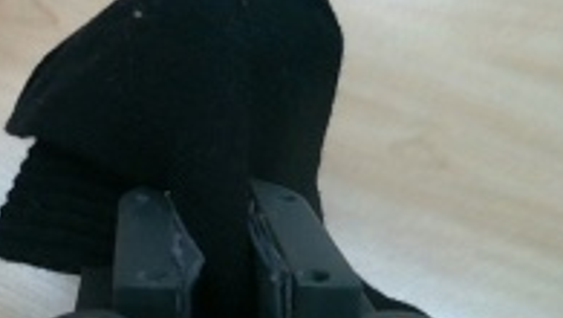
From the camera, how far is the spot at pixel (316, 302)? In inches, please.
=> Depth: 3.0 inches.
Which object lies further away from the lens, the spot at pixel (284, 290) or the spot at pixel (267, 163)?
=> The more distant is the spot at pixel (267, 163).
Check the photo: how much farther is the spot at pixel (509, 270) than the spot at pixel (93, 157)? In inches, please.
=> I'd say 4.4 inches.
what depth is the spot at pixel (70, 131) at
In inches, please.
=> 4.9 inches, roughly.
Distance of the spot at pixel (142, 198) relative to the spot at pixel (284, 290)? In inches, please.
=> Roughly 1.6 inches.
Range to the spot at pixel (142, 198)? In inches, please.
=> Looks like 4.3 inches.
